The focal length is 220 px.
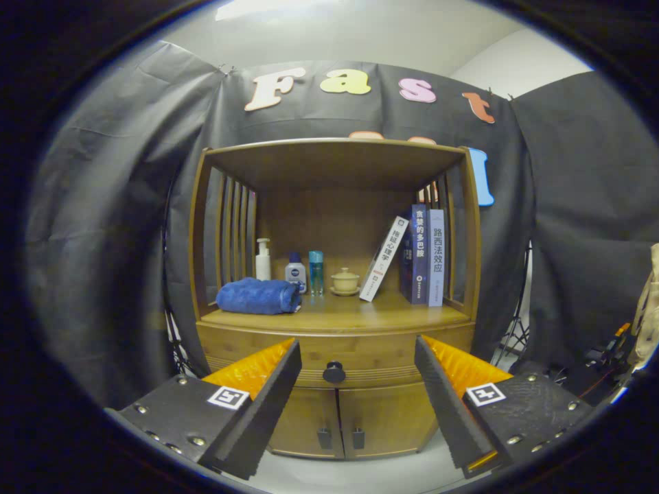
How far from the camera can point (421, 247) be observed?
480 millimetres

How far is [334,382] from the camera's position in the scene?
0.302 m

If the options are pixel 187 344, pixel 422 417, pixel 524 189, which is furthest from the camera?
pixel 524 189

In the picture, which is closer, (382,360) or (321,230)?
(382,360)

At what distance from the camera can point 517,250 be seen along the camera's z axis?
756 millimetres

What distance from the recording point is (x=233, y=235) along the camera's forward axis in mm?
547

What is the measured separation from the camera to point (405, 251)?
22.36 inches

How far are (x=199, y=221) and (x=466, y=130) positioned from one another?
1126mm

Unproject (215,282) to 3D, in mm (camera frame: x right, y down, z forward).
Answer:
(-403, 134, 706)

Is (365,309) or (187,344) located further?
(187,344)

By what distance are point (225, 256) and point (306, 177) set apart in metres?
0.306

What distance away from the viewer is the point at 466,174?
0.370 meters

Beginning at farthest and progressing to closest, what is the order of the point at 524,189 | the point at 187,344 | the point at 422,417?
the point at 524,189, the point at 187,344, the point at 422,417

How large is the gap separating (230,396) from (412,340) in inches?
13.45

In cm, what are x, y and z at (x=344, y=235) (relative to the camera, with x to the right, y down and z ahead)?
(4.5, -4.0, 69.4)

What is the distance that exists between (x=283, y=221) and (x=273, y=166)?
0.837 feet

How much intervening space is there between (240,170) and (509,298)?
1209mm

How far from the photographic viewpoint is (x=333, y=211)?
697 mm

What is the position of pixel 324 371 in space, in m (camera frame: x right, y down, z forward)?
(-0.015, 0.225, 0.306)

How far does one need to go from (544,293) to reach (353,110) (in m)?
1.326

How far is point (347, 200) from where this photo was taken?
27.41 inches

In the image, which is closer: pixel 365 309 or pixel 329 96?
pixel 365 309

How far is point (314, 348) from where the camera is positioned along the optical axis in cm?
33.8
